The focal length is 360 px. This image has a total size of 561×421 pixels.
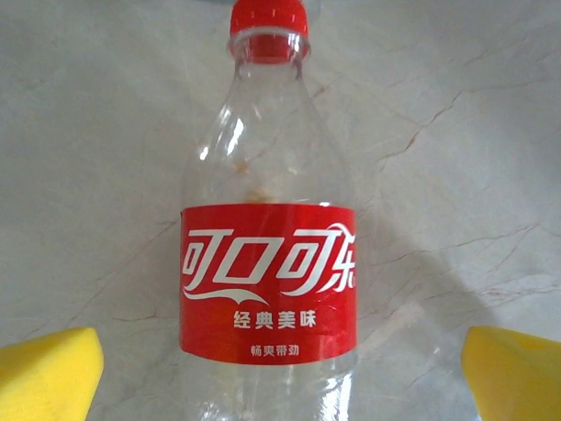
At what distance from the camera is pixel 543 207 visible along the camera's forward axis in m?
0.203

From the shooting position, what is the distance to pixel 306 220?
104mm

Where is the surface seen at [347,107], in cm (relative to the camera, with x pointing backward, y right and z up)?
(-18.0, 3.3, 5.1)

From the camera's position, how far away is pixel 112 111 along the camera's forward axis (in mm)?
153

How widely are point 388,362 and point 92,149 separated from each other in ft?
0.539

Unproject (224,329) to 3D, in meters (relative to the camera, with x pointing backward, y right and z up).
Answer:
(-0.102, -0.016, -0.034)

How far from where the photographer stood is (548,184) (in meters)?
0.206

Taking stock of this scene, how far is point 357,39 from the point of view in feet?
0.608

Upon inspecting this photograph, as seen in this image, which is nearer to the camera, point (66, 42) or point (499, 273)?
point (66, 42)

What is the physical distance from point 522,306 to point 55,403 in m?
0.214

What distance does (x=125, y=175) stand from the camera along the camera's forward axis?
15.2 centimetres

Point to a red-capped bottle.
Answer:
(268, 282)

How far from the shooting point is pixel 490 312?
188 mm

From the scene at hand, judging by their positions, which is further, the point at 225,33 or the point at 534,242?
the point at 534,242

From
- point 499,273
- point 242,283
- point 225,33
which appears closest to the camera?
point 242,283

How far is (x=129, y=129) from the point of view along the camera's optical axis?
15.4 centimetres

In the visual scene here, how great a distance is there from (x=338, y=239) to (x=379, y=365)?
0.307ft

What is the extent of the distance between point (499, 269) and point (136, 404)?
0.188 meters

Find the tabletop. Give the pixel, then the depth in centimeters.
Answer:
[467,127], 19.7 centimeters
